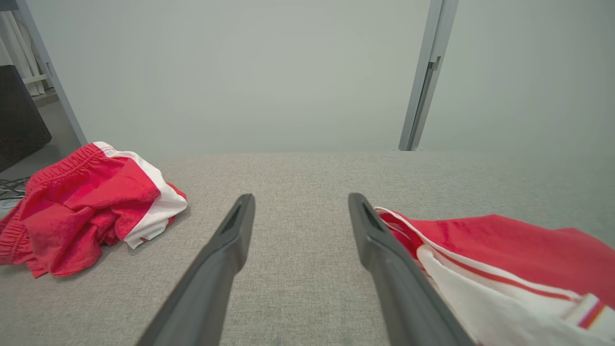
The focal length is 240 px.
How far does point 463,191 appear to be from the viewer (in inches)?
12.11

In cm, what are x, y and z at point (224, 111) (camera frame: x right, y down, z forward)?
(-24.2, -20.9, 67.3)

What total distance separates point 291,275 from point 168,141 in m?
0.693

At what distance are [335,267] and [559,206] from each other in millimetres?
301

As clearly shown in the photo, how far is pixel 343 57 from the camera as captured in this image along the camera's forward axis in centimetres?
60.6

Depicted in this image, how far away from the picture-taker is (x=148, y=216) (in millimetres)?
229

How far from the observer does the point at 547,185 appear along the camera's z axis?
324 millimetres

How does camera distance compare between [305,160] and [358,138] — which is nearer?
[305,160]

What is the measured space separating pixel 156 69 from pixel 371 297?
0.732 m

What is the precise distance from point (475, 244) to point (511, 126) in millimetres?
748

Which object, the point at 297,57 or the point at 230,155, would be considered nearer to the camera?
the point at 230,155

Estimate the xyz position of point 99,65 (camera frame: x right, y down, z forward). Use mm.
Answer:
(-558, -316, 595)

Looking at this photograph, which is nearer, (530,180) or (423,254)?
(423,254)

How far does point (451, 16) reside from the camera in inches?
22.26

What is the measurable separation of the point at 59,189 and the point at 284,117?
53.3cm

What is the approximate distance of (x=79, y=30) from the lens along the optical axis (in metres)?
0.549

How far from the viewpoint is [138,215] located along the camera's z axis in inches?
8.79

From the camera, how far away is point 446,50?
1.993ft

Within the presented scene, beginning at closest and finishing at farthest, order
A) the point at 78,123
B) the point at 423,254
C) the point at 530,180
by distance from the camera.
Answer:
the point at 423,254 → the point at 530,180 → the point at 78,123

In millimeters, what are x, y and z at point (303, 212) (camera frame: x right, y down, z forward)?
(-6, 33, 273)

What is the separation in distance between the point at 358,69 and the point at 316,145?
9.53 inches

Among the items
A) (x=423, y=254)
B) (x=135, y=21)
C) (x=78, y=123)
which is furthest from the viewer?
(x=78, y=123)

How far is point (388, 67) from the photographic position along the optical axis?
62.0 centimetres
